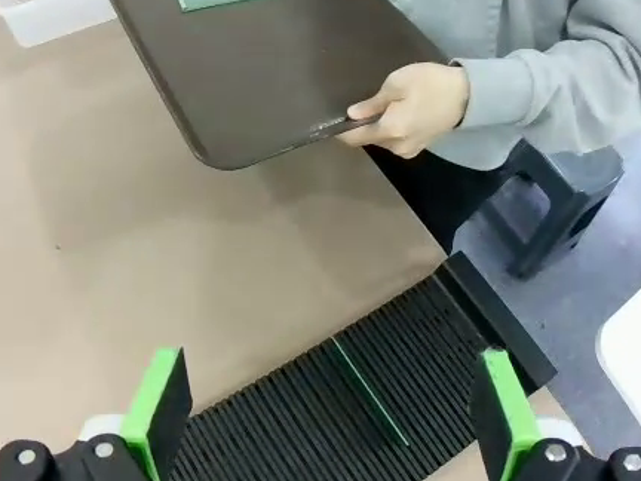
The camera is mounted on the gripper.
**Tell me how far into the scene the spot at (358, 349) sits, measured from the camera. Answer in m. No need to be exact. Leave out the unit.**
0.56

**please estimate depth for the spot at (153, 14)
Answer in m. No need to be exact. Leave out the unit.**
0.53

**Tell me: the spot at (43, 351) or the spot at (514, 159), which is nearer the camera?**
spot at (43, 351)

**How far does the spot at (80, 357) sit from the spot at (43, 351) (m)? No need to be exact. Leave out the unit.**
0.05

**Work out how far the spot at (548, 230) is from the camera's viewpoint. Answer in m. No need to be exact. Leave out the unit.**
1.41

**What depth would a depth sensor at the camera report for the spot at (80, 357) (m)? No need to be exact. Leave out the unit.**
0.54

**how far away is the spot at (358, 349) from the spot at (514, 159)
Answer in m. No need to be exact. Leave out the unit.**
1.07

